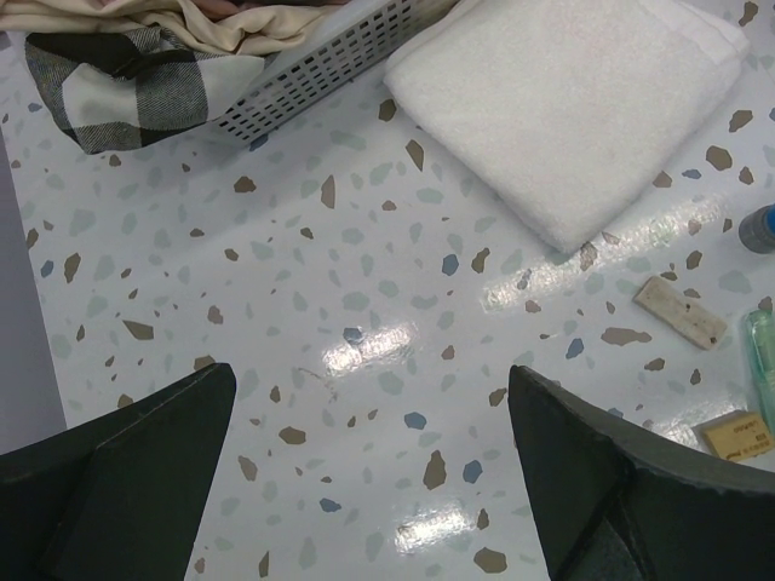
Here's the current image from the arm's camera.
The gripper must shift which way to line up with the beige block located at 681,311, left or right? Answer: right
